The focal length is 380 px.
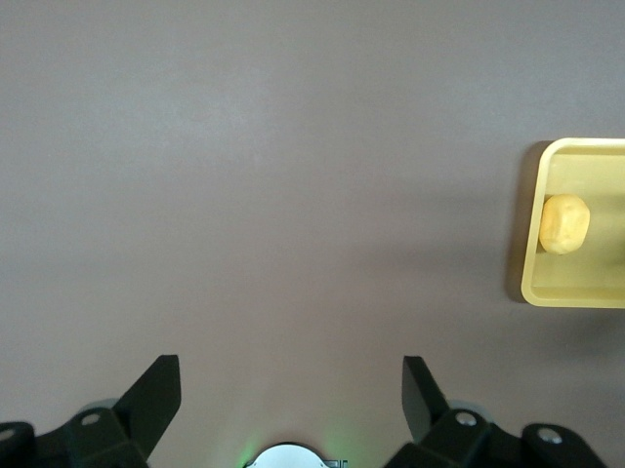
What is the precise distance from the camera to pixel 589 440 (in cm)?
67.8

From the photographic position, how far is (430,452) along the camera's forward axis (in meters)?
0.085

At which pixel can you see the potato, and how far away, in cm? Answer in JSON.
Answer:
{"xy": [563, 223], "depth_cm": 55.7}

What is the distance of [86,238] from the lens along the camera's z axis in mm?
642

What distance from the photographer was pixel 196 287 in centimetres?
65.1

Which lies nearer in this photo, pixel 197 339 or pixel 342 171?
pixel 342 171

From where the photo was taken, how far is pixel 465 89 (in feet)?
1.833

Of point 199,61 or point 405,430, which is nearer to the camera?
point 199,61

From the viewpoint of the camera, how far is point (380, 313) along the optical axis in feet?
2.114

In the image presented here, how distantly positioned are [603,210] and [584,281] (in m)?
0.119

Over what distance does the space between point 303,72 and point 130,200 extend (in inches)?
13.67

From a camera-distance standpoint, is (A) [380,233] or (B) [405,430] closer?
(A) [380,233]

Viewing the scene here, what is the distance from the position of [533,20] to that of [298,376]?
0.671m

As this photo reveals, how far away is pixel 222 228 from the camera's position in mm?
625

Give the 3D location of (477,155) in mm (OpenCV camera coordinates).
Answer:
(248, -127, 579)

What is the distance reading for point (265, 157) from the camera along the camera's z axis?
1.955 feet

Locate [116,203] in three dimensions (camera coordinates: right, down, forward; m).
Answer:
(-0.330, -0.058, 0.625)

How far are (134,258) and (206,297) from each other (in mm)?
140
